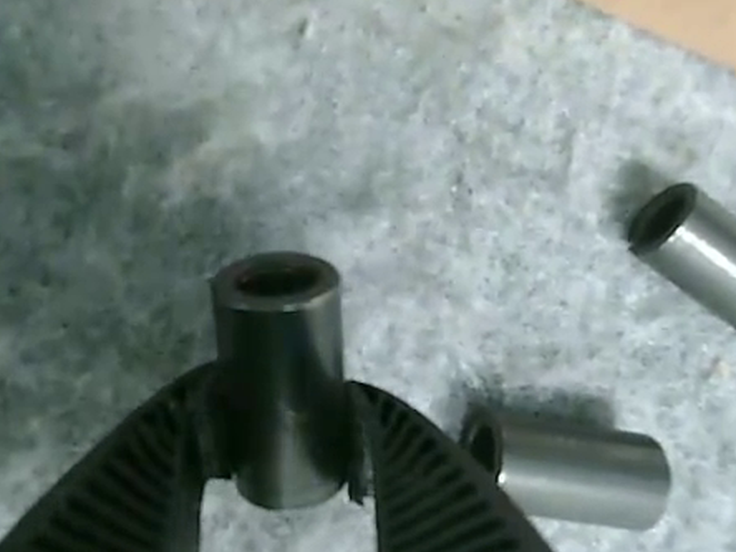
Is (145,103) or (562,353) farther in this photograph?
(562,353)

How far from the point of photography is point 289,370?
0.099 m

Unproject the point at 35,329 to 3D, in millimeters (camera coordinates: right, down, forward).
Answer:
(-57, 9, 125)

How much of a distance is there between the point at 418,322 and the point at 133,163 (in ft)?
0.202

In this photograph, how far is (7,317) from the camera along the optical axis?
124mm

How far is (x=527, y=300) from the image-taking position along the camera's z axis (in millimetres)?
154

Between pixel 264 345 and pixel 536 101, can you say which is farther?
pixel 536 101

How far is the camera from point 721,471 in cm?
16.3

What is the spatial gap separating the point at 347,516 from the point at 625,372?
0.214ft

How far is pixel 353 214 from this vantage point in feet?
0.475

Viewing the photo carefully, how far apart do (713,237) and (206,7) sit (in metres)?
0.108

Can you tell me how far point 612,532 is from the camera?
0.155m

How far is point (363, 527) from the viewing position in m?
0.140

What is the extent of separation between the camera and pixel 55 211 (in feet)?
0.420

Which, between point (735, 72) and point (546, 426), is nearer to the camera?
point (546, 426)

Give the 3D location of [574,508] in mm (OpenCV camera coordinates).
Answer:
(37, 41, 138)

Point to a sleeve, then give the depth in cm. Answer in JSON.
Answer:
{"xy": [279, 350], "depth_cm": 9.7}
